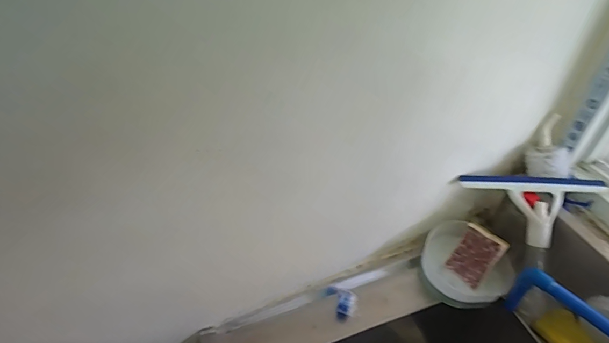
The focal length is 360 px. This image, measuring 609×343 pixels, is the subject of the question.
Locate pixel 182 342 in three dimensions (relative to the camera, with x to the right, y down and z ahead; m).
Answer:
(-0.189, 0.266, 0.586)

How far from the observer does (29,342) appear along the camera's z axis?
17.65 inches

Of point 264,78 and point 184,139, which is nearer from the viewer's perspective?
point 184,139

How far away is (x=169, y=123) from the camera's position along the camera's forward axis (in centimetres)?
30.9

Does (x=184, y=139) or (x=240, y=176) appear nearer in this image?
(x=184, y=139)

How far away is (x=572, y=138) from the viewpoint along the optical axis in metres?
0.611

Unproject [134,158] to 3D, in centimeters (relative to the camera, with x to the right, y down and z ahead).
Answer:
(-14.2, -1.2, 31.6)

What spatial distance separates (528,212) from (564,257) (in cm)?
8.6

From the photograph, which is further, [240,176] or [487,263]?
[487,263]

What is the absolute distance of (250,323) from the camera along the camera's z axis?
0.604 metres

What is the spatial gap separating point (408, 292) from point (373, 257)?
0.283 ft

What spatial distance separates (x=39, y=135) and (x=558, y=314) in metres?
0.733

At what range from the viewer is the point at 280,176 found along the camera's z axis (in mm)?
471

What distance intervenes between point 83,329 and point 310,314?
0.320 metres

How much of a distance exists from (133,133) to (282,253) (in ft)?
1.025

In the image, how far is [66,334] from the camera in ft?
1.499

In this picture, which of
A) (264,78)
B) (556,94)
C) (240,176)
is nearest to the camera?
(264,78)

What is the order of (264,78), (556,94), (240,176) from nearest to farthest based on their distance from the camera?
(264,78)
(240,176)
(556,94)

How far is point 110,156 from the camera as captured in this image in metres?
0.298

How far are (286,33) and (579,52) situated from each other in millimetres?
491

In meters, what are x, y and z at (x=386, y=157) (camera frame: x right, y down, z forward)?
(0.130, -0.023, 0.563)

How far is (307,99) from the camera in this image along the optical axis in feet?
1.476

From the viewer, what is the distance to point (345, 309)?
23.51 inches
